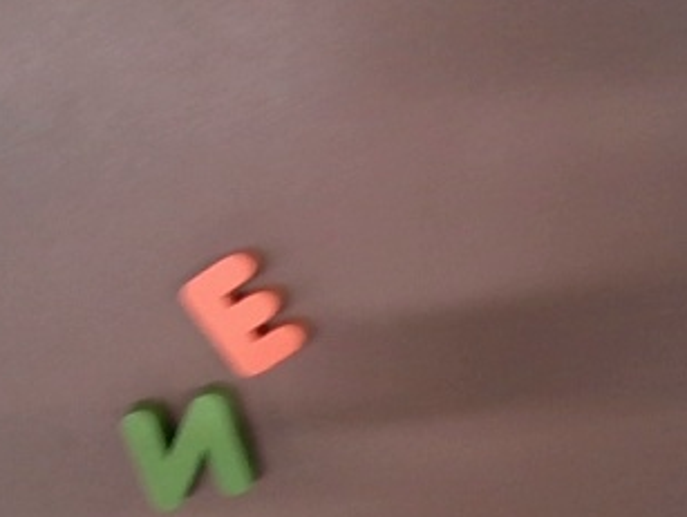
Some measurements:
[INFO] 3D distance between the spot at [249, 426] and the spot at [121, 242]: 63 mm.
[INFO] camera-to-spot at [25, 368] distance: 257 mm.
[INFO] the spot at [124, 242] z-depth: 245 mm.
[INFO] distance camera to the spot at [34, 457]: 264 mm.
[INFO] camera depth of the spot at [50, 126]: 239 mm.
